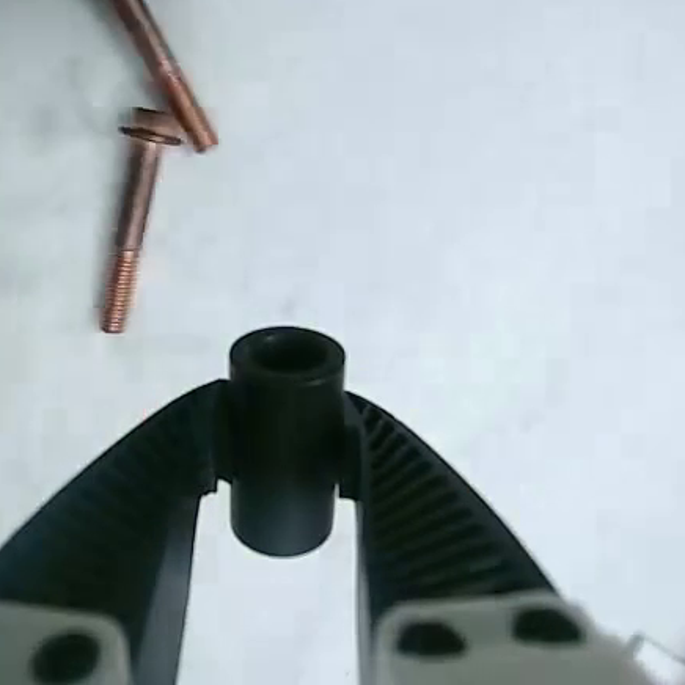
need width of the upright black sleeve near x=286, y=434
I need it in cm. Probably around 2.1 centimeters.
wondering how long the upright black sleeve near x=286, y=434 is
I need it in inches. 1.7 inches end to end.
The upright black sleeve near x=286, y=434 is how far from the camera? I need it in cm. I'd say 12.0 centimeters.
